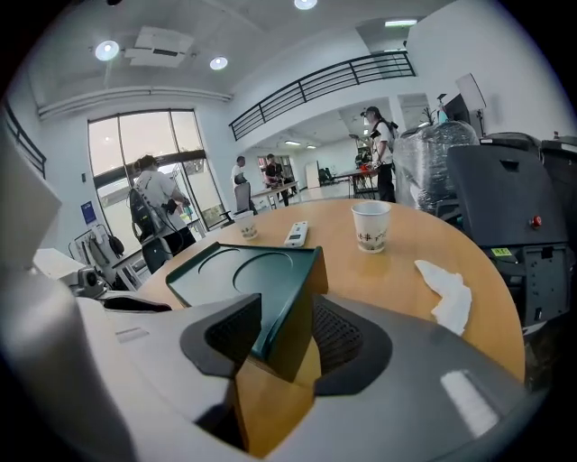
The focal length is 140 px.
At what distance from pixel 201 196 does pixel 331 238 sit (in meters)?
4.95

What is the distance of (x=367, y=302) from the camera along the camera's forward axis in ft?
0.50

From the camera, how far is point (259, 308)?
9.2cm

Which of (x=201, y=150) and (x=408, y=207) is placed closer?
(x=408, y=207)

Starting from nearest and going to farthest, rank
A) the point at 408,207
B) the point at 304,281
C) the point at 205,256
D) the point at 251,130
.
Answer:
the point at 304,281 → the point at 205,256 → the point at 408,207 → the point at 251,130

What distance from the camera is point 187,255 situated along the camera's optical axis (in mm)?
507

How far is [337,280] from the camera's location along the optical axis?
20.7cm

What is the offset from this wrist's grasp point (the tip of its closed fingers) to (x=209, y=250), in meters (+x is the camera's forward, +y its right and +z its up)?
(0.162, -0.160, 0.007)

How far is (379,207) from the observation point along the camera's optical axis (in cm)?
23.6

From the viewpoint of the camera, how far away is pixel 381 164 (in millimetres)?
1568

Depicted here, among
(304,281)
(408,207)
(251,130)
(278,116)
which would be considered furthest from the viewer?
(251,130)

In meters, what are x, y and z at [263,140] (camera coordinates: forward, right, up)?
(4.149, -0.804, 3.040)

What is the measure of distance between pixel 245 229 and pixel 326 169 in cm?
742.9

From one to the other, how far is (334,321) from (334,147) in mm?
7617

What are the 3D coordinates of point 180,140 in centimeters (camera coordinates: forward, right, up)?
(326.7, -345.1, 287.7)

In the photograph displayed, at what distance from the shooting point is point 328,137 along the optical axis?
5573mm

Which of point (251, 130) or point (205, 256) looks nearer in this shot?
point (205, 256)

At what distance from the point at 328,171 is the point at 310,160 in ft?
3.86

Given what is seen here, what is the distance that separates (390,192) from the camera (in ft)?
5.64

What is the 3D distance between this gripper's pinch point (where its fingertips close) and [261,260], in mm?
98

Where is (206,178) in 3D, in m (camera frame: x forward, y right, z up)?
(4.176, -2.830, 1.770)

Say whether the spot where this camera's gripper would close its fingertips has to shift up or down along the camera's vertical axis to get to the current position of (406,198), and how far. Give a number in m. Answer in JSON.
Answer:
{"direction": "up", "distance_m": 0.278}

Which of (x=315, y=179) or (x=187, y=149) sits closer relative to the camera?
(x=187, y=149)

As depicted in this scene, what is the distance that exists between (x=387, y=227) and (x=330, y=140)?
728.0 cm

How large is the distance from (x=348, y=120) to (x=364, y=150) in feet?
7.38

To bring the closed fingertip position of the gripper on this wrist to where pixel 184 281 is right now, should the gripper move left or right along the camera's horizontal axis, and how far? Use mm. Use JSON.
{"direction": "left", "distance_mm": 160}

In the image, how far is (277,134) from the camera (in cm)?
399.3
